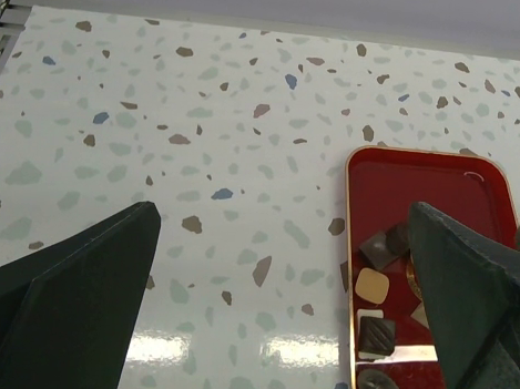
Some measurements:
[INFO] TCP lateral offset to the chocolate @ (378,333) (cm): right 6
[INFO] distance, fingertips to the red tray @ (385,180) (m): 0.30
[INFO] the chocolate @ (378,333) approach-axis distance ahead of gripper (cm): 3
